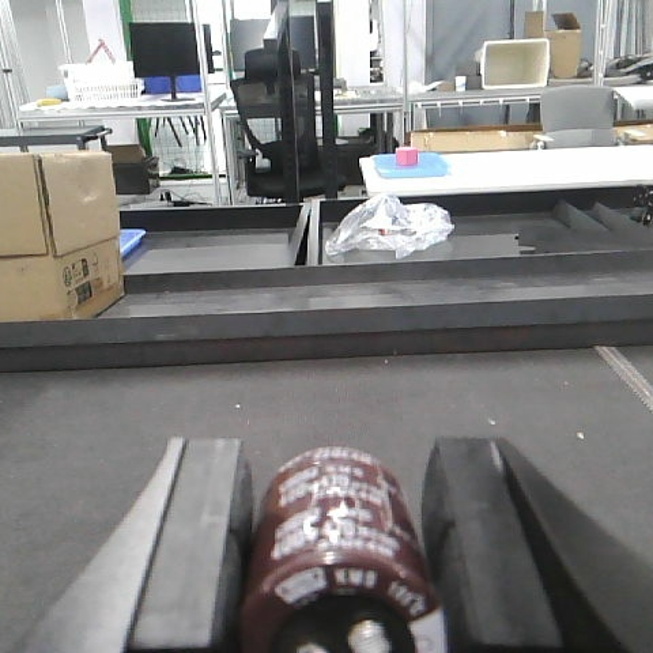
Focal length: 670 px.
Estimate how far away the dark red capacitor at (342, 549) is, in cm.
9.9
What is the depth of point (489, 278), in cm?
114.7
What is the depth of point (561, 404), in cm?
79.5
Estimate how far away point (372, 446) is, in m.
0.733
